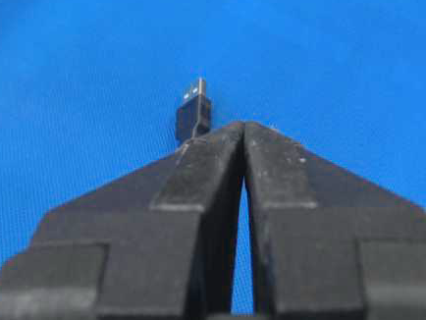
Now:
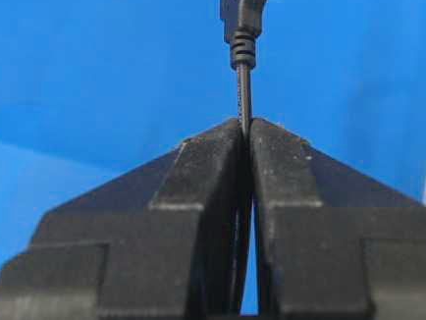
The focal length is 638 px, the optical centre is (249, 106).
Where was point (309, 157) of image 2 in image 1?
on the gripper
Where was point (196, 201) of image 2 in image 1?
on the gripper
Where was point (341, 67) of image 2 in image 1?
out of view
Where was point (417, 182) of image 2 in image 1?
out of view
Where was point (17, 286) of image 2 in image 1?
on the gripper
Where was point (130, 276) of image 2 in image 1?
on the gripper
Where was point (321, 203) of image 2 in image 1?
on the gripper
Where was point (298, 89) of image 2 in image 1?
out of view
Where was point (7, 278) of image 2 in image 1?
on the gripper
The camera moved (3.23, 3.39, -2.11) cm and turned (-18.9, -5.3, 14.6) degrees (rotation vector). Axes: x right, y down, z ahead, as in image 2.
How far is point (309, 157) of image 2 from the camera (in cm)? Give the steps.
Same point in image 1: it moves with the camera, so can't triangulate
Depth by eye ≈ 11.4 cm
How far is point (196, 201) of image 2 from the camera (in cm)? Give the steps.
Same point in image 1: it moves with the camera, so can't triangulate
Depth by eye ≈ 8.5 cm
